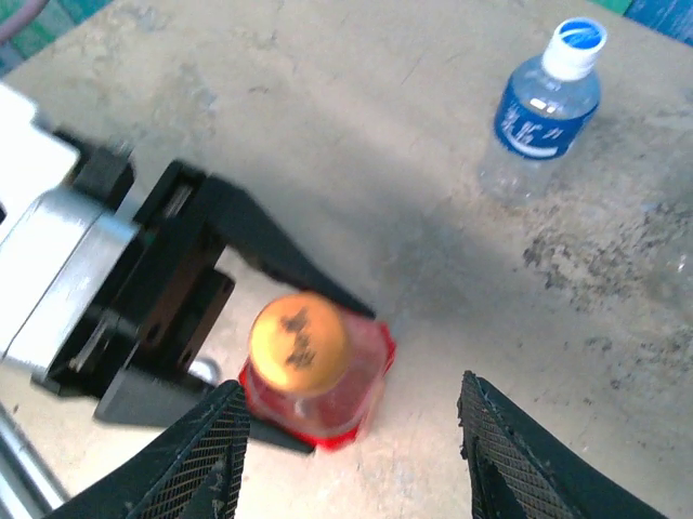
To grasp the bottle near 549,100, the gripper must open about six centimetres.
The estimated depth of the cap near 569,58 from the camera is twenty-six centimetres.
By my estimate, the bottle near 549,100 is twenty-eight centimetres from the camera.
